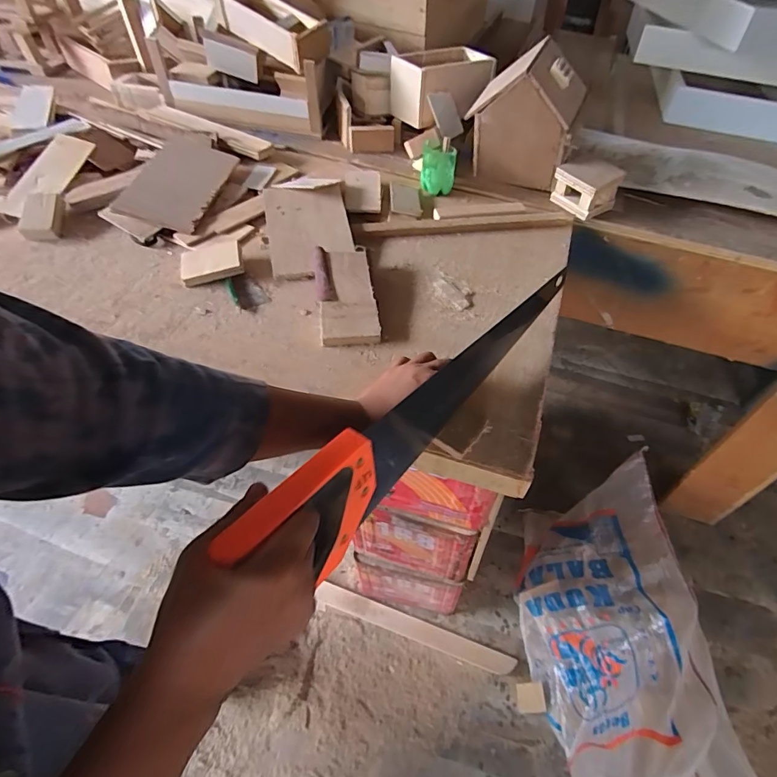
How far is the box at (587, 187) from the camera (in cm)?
76.8
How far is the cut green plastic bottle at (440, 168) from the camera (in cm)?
76.8
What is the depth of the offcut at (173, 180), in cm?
68.5
